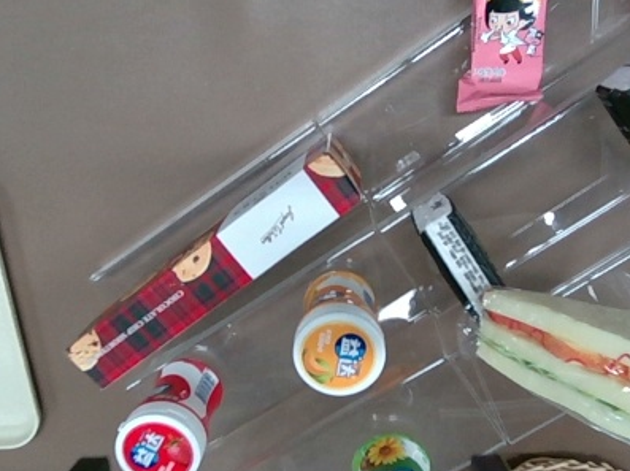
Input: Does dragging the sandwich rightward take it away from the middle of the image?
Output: Yes
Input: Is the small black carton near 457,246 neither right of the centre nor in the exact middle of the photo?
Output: No
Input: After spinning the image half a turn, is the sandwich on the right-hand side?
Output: No
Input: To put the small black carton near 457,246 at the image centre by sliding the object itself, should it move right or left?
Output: Left
